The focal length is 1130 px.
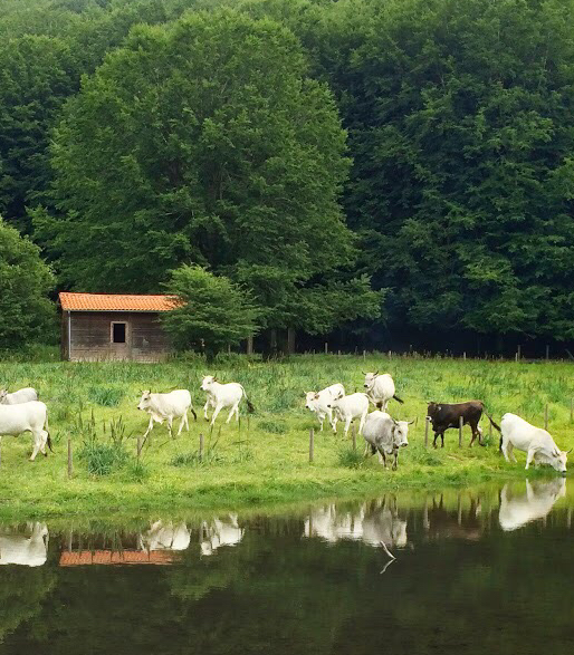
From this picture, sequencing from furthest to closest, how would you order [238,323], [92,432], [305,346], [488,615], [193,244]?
[305,346]
[193,244]
[238,323]
[92,432]
[488,615]

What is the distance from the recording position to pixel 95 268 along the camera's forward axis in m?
58.5

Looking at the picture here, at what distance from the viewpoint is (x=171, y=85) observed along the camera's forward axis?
187 feet

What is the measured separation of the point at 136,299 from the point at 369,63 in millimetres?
25681

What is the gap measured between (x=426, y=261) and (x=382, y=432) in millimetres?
37743

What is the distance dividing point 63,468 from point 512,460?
12.0 metres

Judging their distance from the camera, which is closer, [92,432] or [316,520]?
[316,520]

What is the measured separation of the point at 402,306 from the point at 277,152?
12986 millimetres

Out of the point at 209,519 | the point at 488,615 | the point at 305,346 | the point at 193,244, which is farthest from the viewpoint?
the point at 305,346

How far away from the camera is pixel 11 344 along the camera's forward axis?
4952 cm

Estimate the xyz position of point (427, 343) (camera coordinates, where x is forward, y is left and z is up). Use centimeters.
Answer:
(6549, -801, -93)

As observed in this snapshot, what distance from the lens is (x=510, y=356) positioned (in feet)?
207

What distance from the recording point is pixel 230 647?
42.8 ft

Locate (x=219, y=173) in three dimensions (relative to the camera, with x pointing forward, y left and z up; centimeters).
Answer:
(5696, 340, 765)

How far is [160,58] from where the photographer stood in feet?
195

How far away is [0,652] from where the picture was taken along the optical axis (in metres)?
12.5

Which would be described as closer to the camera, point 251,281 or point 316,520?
point 316,520

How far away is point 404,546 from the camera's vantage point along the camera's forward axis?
19.2 meters

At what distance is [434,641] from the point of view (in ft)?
44.3

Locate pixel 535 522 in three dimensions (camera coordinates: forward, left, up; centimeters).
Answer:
(2197, -481, -379)

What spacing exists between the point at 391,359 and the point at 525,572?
36576 mm

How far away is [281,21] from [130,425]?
48.5 meters

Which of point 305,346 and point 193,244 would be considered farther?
point 305,346
